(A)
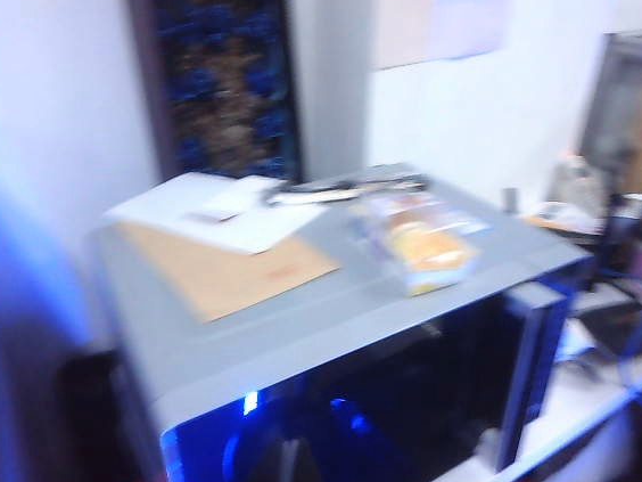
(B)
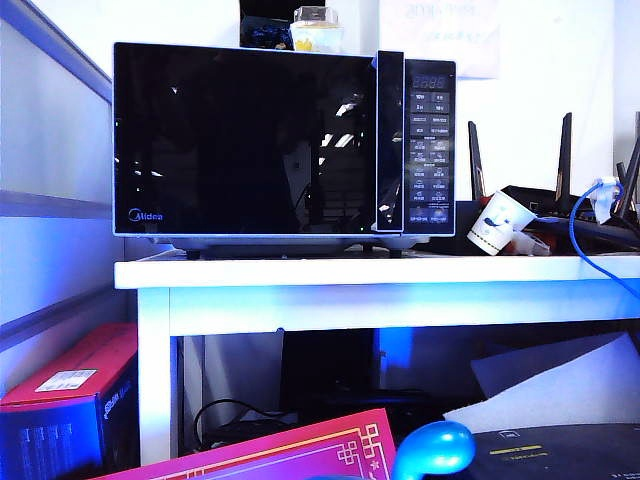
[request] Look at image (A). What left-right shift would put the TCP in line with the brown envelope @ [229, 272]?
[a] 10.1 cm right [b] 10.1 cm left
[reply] b
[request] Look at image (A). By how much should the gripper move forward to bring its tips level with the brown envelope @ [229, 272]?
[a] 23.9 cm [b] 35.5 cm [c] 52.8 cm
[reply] b
